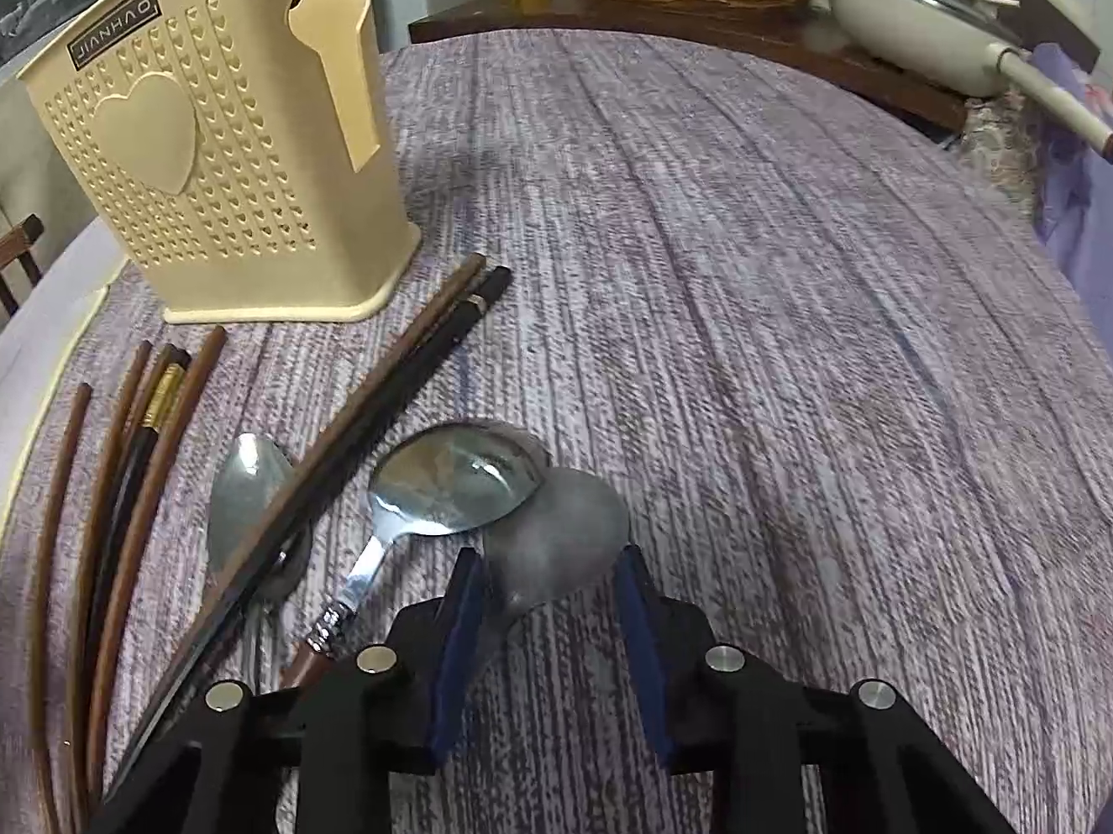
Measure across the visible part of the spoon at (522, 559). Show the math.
Real size ~ 2.5 cm
Edge pixels: (490, 526), (559, 598)
Size in pixels = sqrt((559 - 490)**2 + (598 - 526)**2) = 100 px
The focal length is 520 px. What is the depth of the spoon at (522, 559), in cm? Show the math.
Distance = focal length * real size / size in pixels = 520 * 2.5 / 100 = 13.0 cm
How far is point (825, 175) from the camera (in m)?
0.236
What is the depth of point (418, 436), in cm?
14.1
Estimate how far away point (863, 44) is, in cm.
41.7
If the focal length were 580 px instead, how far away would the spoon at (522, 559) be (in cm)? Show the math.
Distance = focal length * real size / size in pixels = 580 * 2.5 / 100 = 14.5 cm
